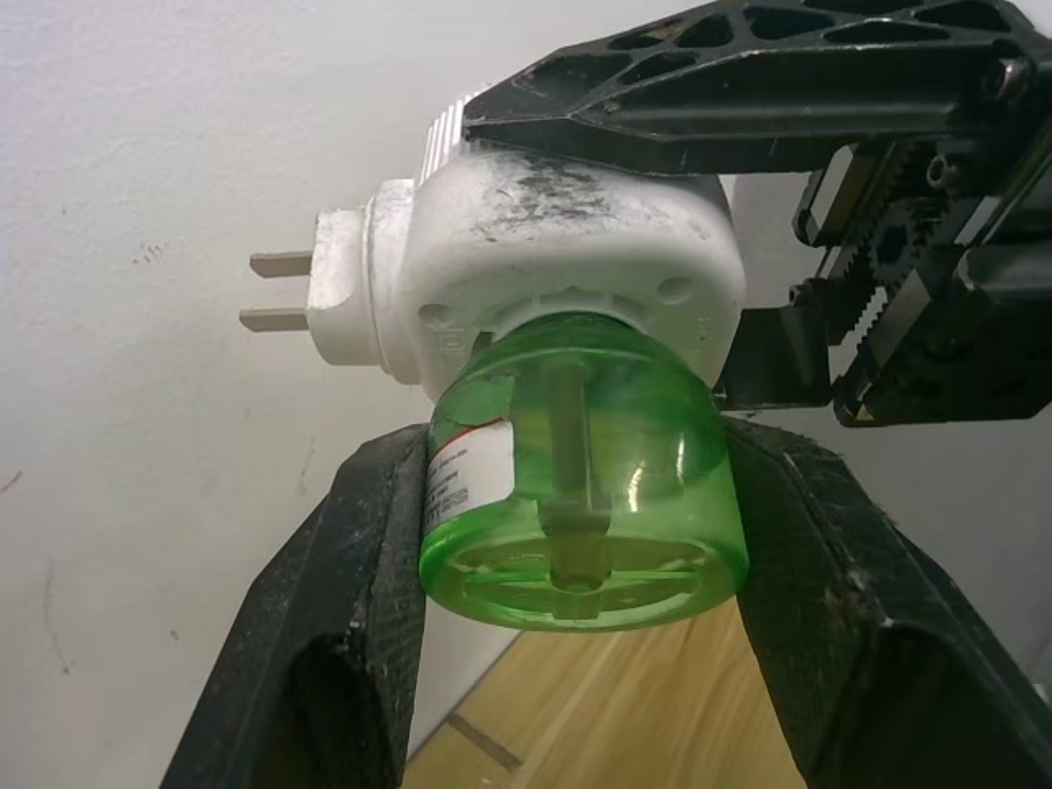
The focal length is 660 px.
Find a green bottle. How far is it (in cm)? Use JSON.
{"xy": [582, 513], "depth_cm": 6.9}
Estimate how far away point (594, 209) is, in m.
0.085
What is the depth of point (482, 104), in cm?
9.0
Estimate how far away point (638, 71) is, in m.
0.086
